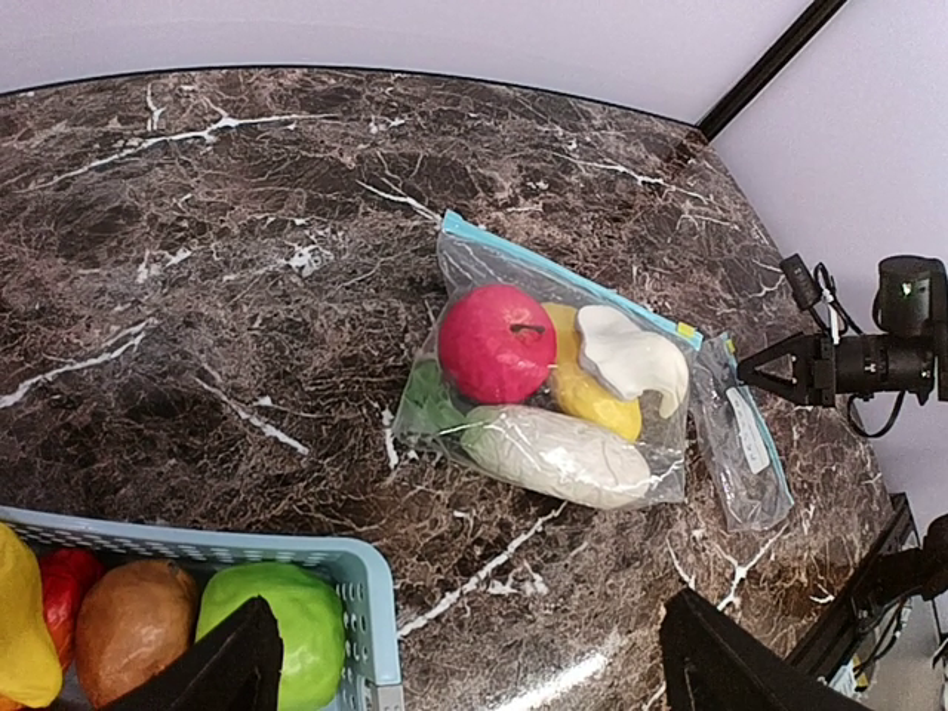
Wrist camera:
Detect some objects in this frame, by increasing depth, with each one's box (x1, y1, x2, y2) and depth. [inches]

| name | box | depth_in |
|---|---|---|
| brown toy potato | [76, 560, 198, 708] | 6.5 |
| red toy vegetable | [39, 550, 105, 671] | 6.8 |
| green toy bell pepper | [196, 561, 345, 711] | 7.7 |
| light blue plastic bin | [0, 507, 404, 711] | 8.0 |
| white toy vegetable | [461, 404, 652, 510] | 11.6 |
| red toy apple | [438, 284, 557, 404] | 11.9 |
| clear plastic zip bag | [394, 212, 702, 510] | 12.3 |
| white toy vegetable | [576, 305, 689, 419] | 12.4 |
| yellow toy pepper | [542, 302, 641, 441] | 13.1 |
| clear plastic zip bag | [693, 333, 794, 532] | 17.4 |

